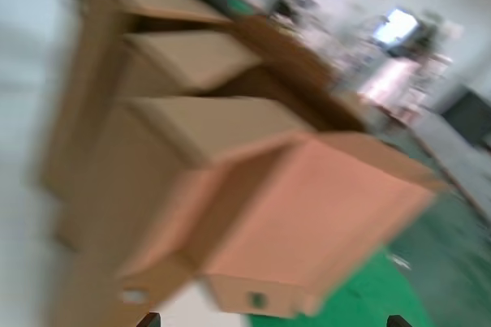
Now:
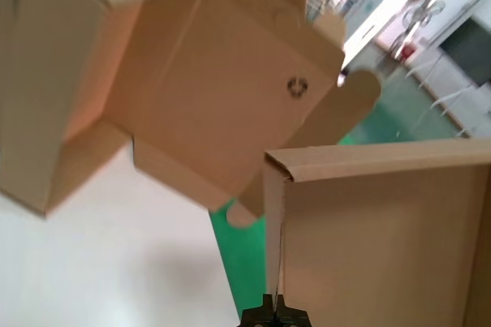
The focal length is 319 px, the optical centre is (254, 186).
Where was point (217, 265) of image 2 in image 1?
[240, 323]
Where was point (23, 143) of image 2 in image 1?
[85, 195]
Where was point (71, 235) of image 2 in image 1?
hidden
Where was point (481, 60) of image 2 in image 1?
[482, 130]
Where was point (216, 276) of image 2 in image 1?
out of view
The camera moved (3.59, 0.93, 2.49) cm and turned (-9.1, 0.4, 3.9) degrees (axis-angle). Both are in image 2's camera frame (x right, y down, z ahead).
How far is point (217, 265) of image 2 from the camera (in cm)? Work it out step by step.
Match in image 1: (240, 323)
Lens distortion: small
With the camera's turn undone = (240, 323) rotated by (9.1, -0.4, -3.9) degrees = (246, 267)
Parallax in x = 246 - 217 = 29 px
Pixels from centre = 246 - 254 = -8 px
Depth = (focal length * move right - pixels from centre * move ahead) / parallax = (319 * 3.59 - (-8) * 2.49) / 29 = (1145.21 - (-19.92)) / 29 = 1165.13 / 29 = 40.2 cm
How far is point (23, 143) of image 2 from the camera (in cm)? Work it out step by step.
Match in image 1: (85, 195)
Lens distortion: small
With the camera's turn undone = (85, 195) rotated by (9.1, -0.4, -3.9) degrees = (81, 156)
Parallax in x = 81 - 23 = 58 px
Pixels from centre = 81 - 254 = -173 px
Depth = (focal length * move right - pixels from centre * move ahead) / parallax = (319 * 3.59 - (-173) * 2.49) / 58 = (1145.21 - (-430.77)) / 58 = 1575.98 / 58 = 27.2 cm
